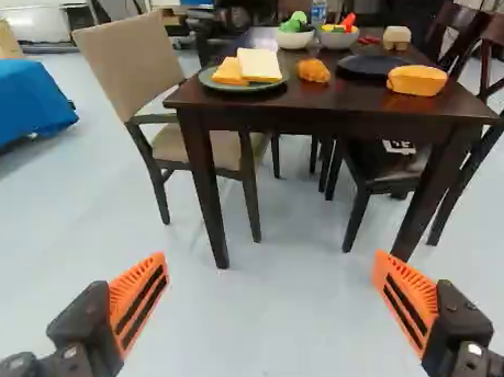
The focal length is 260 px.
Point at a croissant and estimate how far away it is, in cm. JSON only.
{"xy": [314, 71], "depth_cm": 74.3}
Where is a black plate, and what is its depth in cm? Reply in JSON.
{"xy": [370, 67], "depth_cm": 85.3}
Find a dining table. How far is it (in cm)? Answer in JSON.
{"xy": [288, 102], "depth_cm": 63.8}
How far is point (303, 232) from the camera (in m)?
1.272
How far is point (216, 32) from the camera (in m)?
2.878
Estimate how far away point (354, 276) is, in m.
1.090
